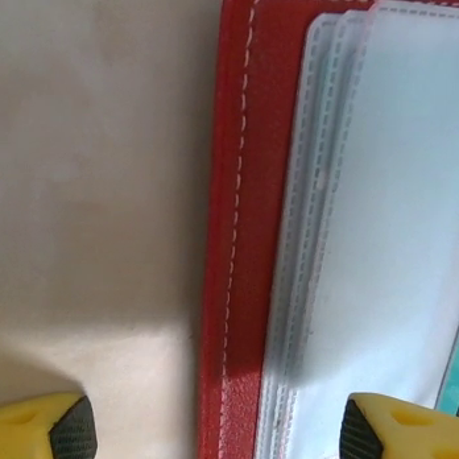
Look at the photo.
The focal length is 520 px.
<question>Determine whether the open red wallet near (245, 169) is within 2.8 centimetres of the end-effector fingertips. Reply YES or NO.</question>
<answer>NO.</answer>
